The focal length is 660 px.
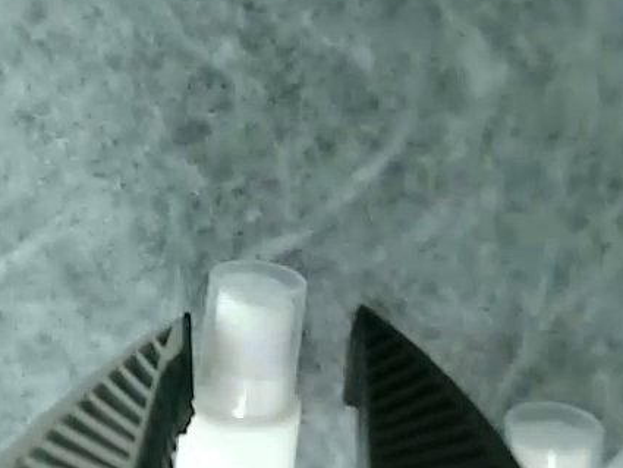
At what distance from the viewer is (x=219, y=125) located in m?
0.127

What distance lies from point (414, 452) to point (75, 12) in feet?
0.317

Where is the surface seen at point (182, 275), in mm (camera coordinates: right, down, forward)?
(-26, 8, 132)

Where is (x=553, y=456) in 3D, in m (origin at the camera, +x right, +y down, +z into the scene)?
(0.046, 0.043, 0.129)

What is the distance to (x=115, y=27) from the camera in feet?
0.402

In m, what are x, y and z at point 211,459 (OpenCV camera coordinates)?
(-0.018, 0.042, 0.119)

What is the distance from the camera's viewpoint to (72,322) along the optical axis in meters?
0.134

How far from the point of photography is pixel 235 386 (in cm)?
11.9

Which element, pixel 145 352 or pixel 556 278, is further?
pixel 556 278

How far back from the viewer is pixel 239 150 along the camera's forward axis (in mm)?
128

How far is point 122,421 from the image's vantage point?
98 millimetres

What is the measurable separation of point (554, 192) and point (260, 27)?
2.53 inches

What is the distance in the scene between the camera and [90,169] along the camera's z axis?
0.128m

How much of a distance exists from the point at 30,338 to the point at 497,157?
10.1 centimetres

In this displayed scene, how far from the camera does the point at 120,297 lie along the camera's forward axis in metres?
0.133

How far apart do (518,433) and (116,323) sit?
84 millimetres

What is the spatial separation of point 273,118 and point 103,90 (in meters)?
0.033

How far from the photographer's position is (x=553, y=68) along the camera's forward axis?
127 mm

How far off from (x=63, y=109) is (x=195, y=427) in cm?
6.5
